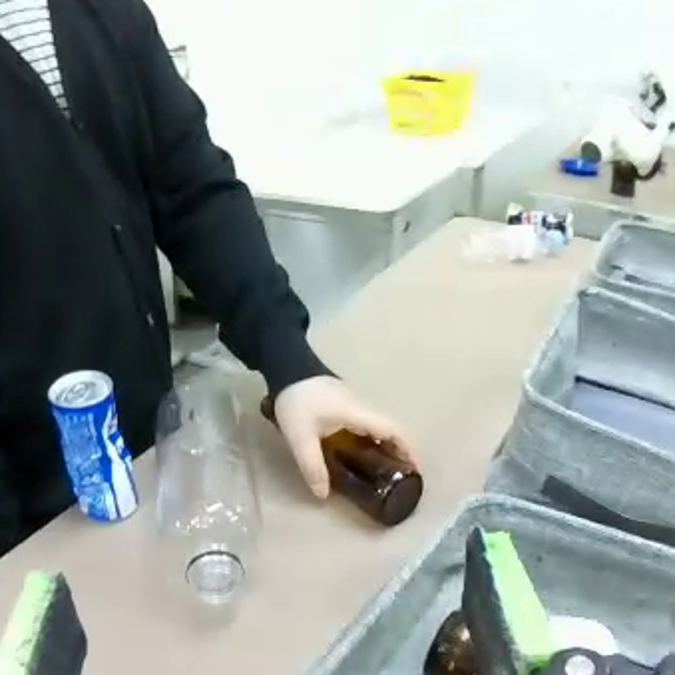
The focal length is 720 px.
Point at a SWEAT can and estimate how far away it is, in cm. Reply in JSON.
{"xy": [96, 458], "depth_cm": 58.3}
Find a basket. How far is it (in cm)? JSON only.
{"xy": [427, 100], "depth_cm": 209.3}
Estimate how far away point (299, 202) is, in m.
1.47
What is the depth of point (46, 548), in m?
0.59
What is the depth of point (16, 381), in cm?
63.1
